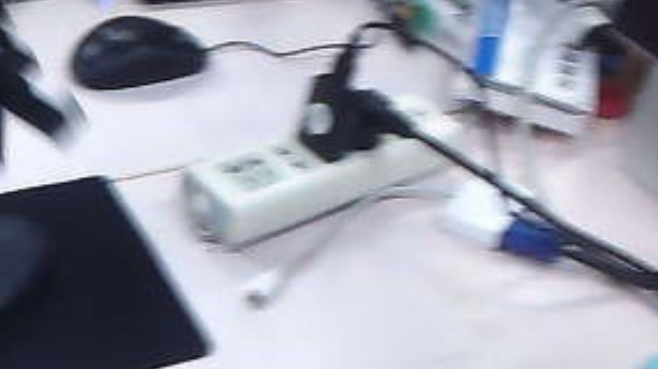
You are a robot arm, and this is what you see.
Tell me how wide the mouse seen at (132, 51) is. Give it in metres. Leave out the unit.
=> 0.054
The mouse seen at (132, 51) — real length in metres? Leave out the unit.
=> 0.103
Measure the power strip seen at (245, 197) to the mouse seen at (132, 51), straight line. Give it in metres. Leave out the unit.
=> 0.203
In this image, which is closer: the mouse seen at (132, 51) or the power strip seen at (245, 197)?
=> power strip
